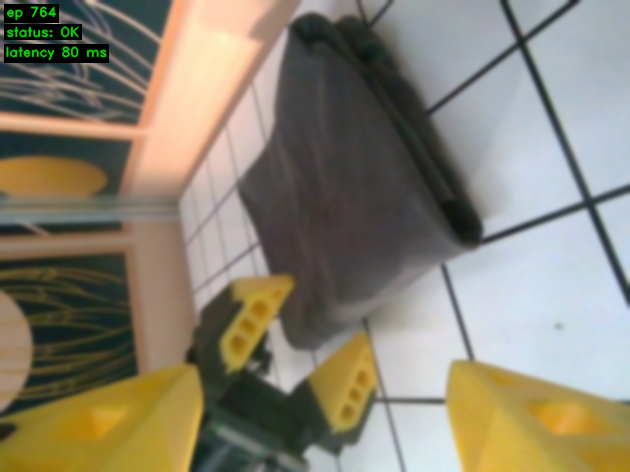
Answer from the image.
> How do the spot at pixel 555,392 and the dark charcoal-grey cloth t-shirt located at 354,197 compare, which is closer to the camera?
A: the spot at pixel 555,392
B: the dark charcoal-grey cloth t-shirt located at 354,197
A
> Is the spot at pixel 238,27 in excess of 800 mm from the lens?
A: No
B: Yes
A
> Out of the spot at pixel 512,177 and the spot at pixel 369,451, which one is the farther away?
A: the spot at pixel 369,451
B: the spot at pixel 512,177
A
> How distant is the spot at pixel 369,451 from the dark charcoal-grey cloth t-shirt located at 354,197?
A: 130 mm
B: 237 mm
B
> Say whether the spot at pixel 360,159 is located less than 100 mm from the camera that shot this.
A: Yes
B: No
B
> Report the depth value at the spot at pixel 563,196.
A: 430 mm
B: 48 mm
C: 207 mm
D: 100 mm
C
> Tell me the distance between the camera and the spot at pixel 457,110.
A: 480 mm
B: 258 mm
B
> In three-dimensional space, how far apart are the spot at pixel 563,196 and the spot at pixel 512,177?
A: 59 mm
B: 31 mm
B
